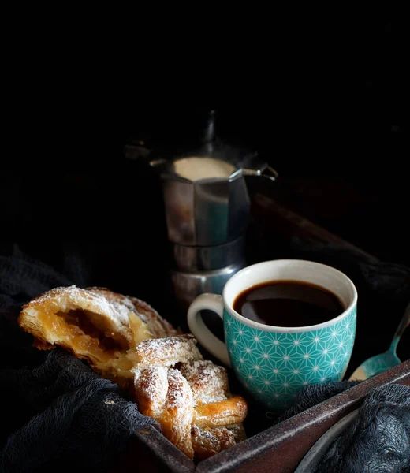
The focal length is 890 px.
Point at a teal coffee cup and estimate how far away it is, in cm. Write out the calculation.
Position in the image: (279, 346)
Opposite edges: (195, 335), (355, 332)
Span in pixels = sqrt((355 - 195)^2 + (335 - 332)^2) = 160 px
Actual span ≈ 10.3 cm
Depth = focal length * actual span / span in pixels = 890 * 10.3 / 160 = 57.3 cm
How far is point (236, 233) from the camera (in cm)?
69.2
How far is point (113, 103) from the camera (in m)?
0.82
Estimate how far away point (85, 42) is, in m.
0.77
